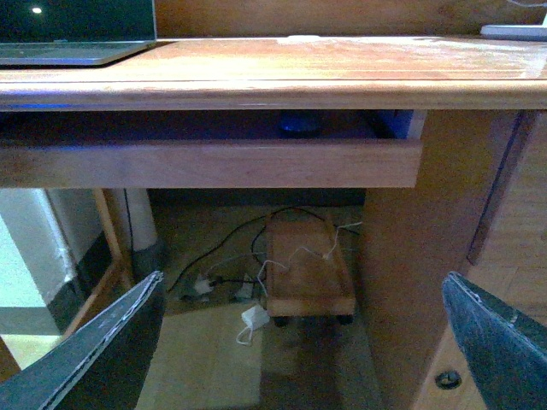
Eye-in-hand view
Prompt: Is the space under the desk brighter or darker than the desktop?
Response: Darker

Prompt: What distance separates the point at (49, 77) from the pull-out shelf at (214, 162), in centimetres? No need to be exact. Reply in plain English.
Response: That's roughly 20 centimeters.

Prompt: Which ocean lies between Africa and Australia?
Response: The Indian Ocean lies between Africa and Australia.

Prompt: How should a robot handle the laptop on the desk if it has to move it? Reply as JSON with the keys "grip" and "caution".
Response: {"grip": "hold the base firmly and keep it level", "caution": "do not lift it by the screen, and check for attached cables first"}

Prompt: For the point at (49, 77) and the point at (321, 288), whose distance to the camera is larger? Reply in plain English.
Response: It's the point at (321, 288).

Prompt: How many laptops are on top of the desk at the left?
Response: One laptop

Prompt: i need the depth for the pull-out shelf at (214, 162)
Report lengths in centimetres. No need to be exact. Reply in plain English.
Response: 35 centimeters from the camera.

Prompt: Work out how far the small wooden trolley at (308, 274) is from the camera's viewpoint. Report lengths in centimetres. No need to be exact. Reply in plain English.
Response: The camera is 107 centimeters from the small wooden trolley at (308, 274).

